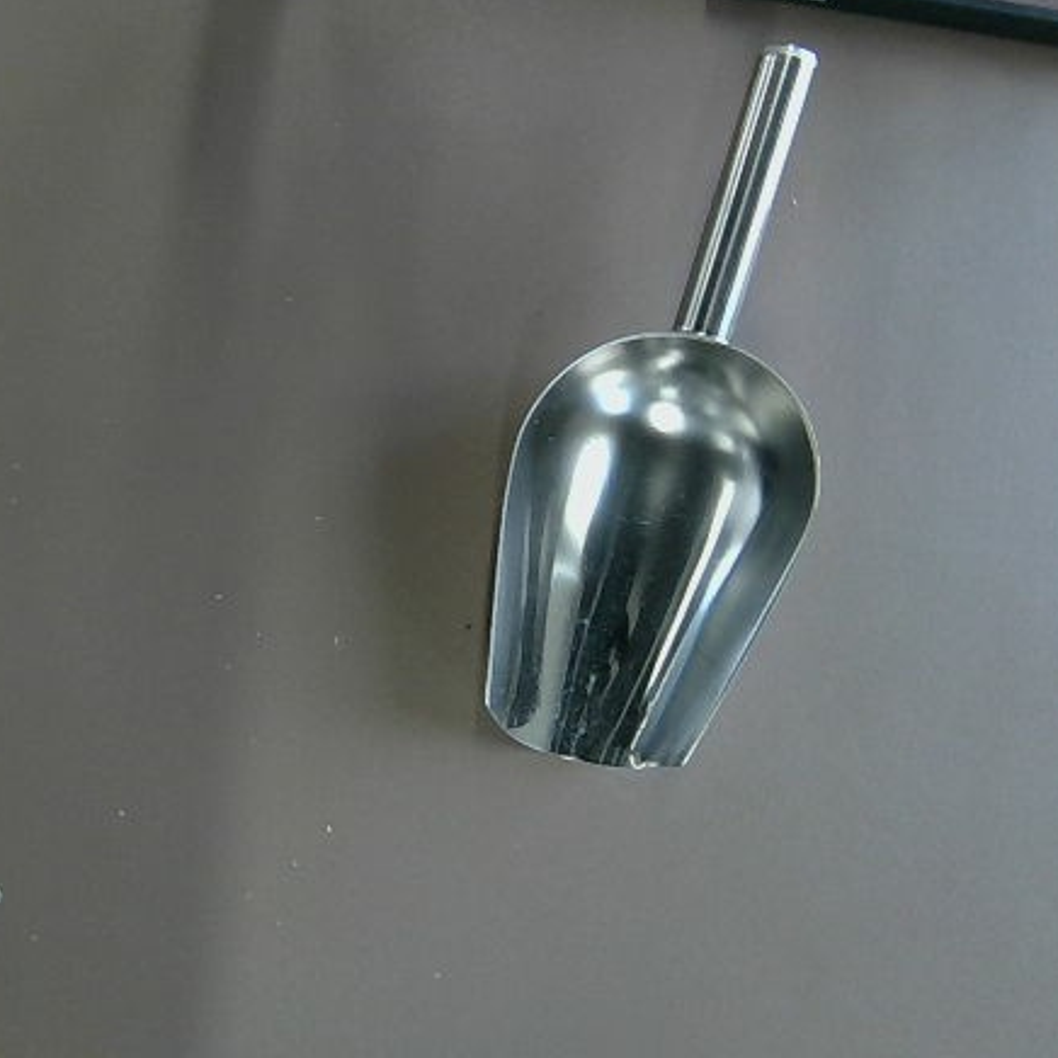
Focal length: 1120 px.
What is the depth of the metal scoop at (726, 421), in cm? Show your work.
Physical size: about 8.0 cm
Endpoints: (577, 362), (816, 457)
Apparent size = sqrt((816 - 577)^2 + (457 - 362)^2) = 257 px
Depth = focal length * physical size / apparent size = 1120 * 8.0 / 257 = 34.9 cm
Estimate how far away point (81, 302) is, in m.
0.391
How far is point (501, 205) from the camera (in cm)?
39.7
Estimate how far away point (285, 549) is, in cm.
38.8
